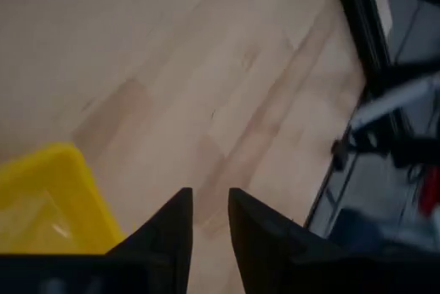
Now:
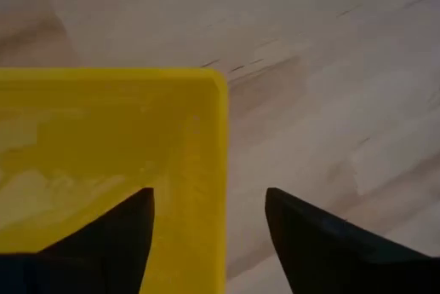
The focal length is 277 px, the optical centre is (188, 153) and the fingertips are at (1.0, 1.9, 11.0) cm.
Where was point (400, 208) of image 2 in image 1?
[256, 150]
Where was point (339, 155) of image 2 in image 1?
[199, 134]
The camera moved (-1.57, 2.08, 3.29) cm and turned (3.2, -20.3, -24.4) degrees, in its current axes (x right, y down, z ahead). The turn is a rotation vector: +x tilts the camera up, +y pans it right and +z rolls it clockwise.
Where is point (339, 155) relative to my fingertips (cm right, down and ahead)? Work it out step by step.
Match in image 1: (199, 134)
Lens distortion: small
Corrected for the turn = (199, 134) rotated by (-3.2, 20.3, 24.4) degrees = (304, 177)
Parallax in x = 304 - 339 = -35 px
Pixels from centre = 304 - 188 = 116 px
Depth = (focal length × move right - pixels from centre × move ahead) / parallax = (277 × (-1.57) - 116 × 3.29) / (-35) = (-434.89 - 381.64) / (-35) = -816.53 / (-35) = 23.3 cm
Right of the camera = (x - centre x) × depth / focal length = (339 - 188) × 23.3 / 277 = 12.7 cm
Down from the camera = (y - centre y) × depth / focal length = (155 - 153) × 23.3 / 277 = 0.2 cm
Offset = (right, down, depth) - fingertips = (12.7, 0.2, 23.3) - (1.0, 1.9, 11.0) = (11.7, -1.7, 12.3) cm
Between the fingers? no
